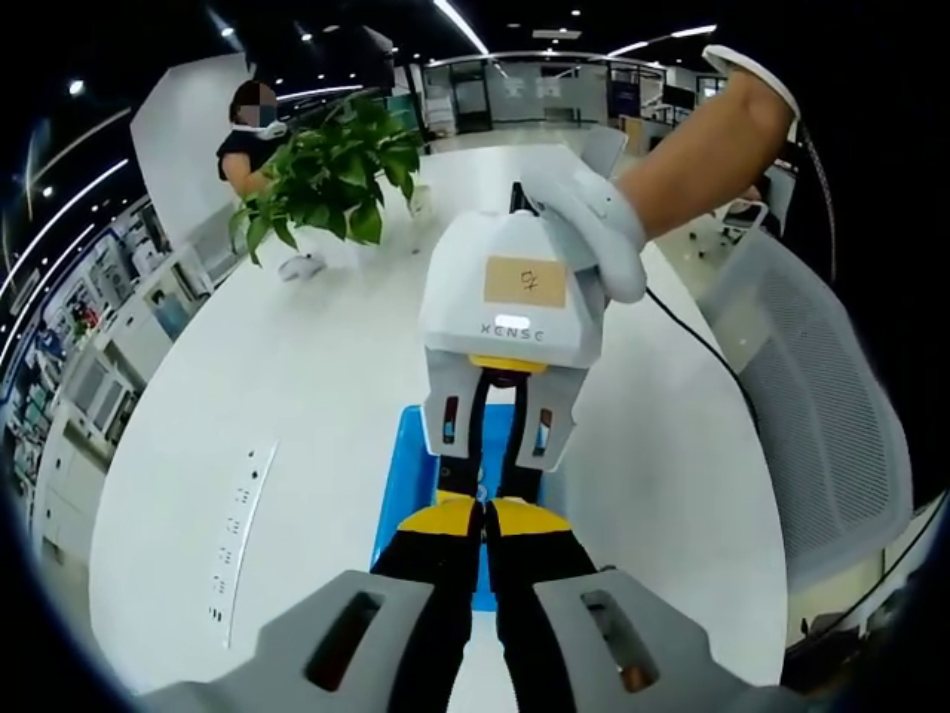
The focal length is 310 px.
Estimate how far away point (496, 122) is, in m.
5.058
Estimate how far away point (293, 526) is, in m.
0.246
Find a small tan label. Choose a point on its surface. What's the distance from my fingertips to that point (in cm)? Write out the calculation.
Where the fingertips would meet: at (490, 503), depth ≈ 11.6 cm
Small tan label: at (515, 281), depth ≈ 9.5 cm
Forward = object depth - fingertip depth = 9.5 - 11.6 = -2.1 cm
Right of the fingertips ≈ 0.7 cm
Down from the fingertips ≈ -8.2 cm
Total distance = sqrt(forward^2 + right^2 + down^2) = sqrt((-2.1)^2 + 0.7^2 + (-8.2)^2) = 8.5 cm
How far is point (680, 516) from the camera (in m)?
0.216
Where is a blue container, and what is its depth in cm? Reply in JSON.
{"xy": [413, 468], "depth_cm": 26.9}
